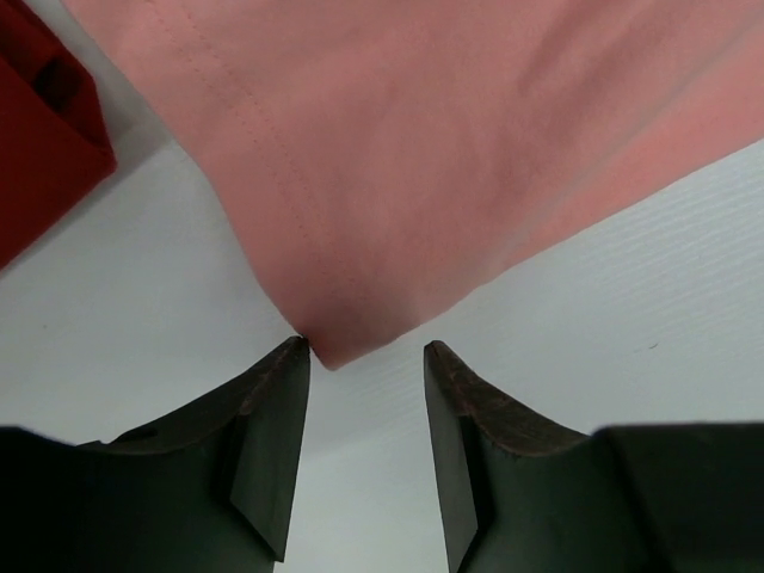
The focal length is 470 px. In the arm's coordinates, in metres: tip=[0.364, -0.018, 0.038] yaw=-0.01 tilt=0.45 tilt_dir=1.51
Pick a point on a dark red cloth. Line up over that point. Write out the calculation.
Dark red cloth: pixel (56, 154)
Where the gripper would land: (367, 334)
Gap right in the picture ~ -0.076 m
Gap up in the picture ~ 0.061 m
Picture right, in the arm's axes = (cos(yaw), sin(yaw)) = (cos(-0.01), sin(-0.01)) = (1.000, -0.010)
Picture up, in the arm's axes = (-sin(yaw), cos(yaw)) = (0.010, 1.000)
Move = gap right * picture right + gap up * picture up = -0.076 * (1.000, -0.010) + 0.061 * (0.010, 1.000) = (-0.075, 0.062) m
Goal = tip + move = (0.364, -0.018) + (-0.075, 0.062) = (0.289, 0.044) m
Length of the move = sqrt((-0.075)**2 + 0.062**2) = 0.097 m
Lined up before moving (within 0.02 m)? 0.097 >= 0.02, so no
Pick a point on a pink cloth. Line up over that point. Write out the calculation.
Pink cloth: pixel (394, 149)
Where the gripper would land: (367, 334)
Gap right in the picture ~ 0.009 m
Gap up in the picture ~ 0.058 m
Picture right, in the arm's axes = (cos(yaw), sin(yaw)) = (cos(-0.01), sin(-0.01)) = (1.000, -0.010)
Picture up, in the arm's axes = (-sin(yaw), cos(yaw)) = (0.010, 1.000)
Move = gap right * picture right + gap up * picture up = 0.009 * (1.000, -0.010) + 0.058 * (0.010, 1.000) = (0.010, 0.058) m
Goal = tip + move = (0.364, -0.018) + (0.010, 0.058) = (0.374, 0.040) m
Length of the move = sqrt(0.010**2 + 0.058**2) = 0.059 m
Lined up before moving (within 0.02 m)? 0.059 >= 0.02, so no
